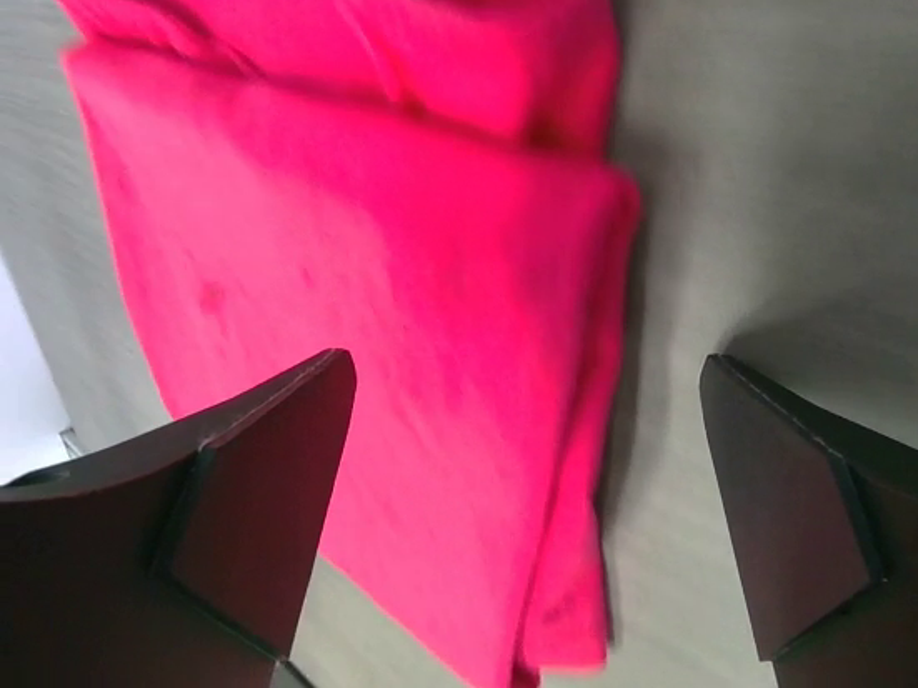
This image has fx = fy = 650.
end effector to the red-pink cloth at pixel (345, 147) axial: 0.06m.
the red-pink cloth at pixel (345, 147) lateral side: Left.
